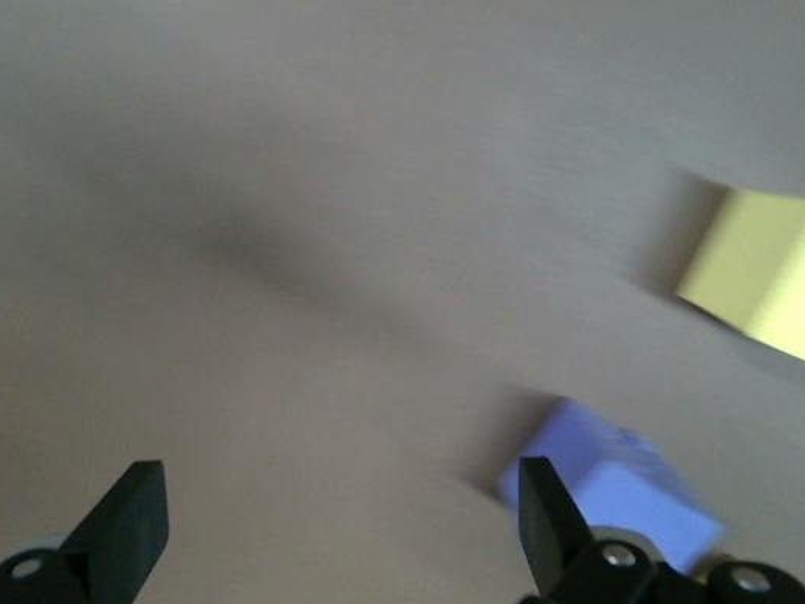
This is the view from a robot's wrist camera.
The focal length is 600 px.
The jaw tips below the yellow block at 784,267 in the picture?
Yes
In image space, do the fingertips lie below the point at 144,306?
Yes
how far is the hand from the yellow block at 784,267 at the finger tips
Around 197 millimeters
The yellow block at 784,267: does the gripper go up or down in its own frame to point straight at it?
Up
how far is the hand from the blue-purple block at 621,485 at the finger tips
Around 150 millimeters
